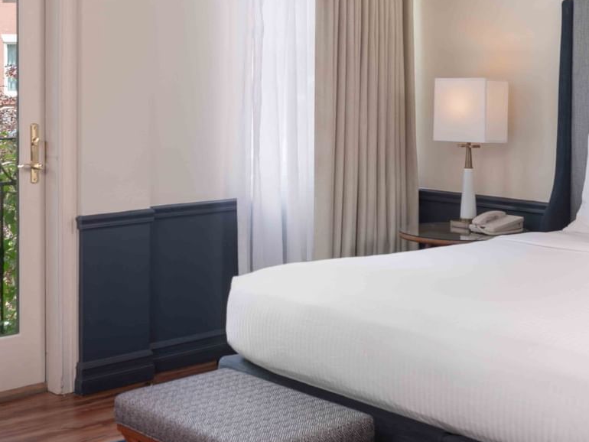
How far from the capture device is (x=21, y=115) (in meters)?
4.30

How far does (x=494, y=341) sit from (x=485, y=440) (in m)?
0.25

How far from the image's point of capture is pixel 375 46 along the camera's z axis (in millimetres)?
5278

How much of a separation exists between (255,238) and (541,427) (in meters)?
2.58

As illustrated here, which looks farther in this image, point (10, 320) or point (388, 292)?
point (10, 320)

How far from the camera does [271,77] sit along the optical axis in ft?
16.4

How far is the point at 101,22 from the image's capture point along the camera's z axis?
172 inches

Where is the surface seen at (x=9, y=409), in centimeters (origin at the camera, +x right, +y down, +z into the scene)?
(-116, 77, 425)

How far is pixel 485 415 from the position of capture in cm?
271

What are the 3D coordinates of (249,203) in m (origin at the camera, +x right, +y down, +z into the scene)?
(-0.21, -0.08, 4.97)

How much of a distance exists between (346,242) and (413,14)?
4.15 feet

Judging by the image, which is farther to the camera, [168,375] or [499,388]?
[168,375]

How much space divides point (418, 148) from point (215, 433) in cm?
330

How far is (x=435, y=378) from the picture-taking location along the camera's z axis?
282 centimetres

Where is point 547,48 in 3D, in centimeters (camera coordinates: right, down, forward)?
(117, -80, 504)

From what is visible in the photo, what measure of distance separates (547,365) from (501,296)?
0.55 meters

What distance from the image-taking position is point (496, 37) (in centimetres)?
524

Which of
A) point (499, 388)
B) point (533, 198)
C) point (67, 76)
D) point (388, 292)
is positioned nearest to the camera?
point (499, 388)

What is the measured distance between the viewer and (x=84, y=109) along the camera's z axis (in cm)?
435

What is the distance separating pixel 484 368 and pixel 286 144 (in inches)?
99.7

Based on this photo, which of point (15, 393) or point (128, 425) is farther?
point (15, 393)

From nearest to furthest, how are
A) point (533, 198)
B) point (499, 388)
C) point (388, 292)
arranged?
point (499, 388) → point (388, 292) → point (533, 198)

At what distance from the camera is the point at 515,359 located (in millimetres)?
2660
